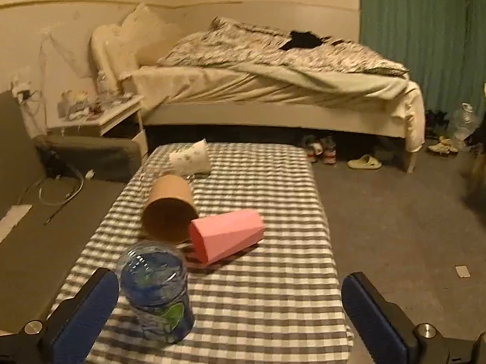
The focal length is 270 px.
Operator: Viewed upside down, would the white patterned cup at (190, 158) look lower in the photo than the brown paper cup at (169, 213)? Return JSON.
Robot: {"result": "yes"}
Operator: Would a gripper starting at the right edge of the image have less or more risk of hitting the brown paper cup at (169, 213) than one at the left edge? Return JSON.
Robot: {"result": "less"}
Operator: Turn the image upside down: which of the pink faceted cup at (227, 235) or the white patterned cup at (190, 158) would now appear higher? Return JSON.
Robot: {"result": "the pink faceted cup"}
